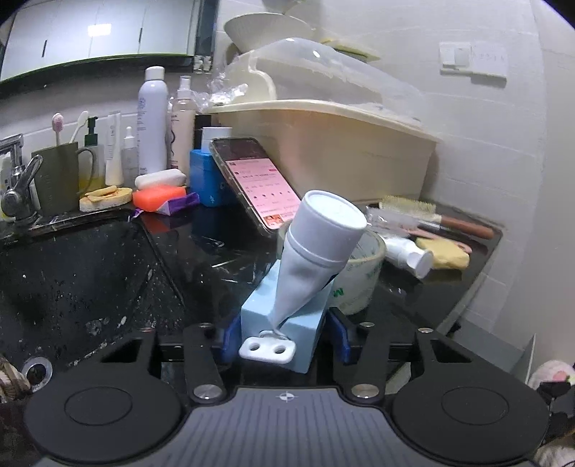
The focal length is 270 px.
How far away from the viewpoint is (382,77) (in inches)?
15.01

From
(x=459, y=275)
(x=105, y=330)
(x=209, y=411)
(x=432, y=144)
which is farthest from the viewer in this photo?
(x=432, y=144)

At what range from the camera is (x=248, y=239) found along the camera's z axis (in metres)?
0.276

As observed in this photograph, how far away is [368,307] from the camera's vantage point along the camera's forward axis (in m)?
0.188

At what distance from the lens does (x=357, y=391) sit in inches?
2.39

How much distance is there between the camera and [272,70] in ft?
1.067

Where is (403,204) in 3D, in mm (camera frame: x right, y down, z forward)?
(188, -74, 403)

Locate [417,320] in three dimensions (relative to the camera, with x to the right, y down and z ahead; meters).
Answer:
(0.096, 0.052, 0.176)

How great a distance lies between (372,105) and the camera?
1.233 ft

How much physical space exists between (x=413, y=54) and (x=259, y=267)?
0.654 m

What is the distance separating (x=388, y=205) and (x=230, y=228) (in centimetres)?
26.0

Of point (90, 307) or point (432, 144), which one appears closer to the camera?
point (90, 307)

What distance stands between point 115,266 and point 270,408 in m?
0.232

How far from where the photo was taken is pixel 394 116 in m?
0.343

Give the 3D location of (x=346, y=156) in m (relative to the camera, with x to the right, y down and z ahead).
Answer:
(0.080, -0.128, 0.345)

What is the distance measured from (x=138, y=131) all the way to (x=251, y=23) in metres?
0.282

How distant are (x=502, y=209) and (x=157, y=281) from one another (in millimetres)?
622

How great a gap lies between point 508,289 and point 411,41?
647 millimetres

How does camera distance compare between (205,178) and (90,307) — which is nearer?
(90,307)

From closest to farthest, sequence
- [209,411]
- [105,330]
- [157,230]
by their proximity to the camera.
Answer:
[209,411] < [105,330] < [157,230]

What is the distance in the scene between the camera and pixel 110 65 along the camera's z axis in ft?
1.003

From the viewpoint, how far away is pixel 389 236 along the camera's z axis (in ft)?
0.850

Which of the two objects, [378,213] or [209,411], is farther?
[378,213]
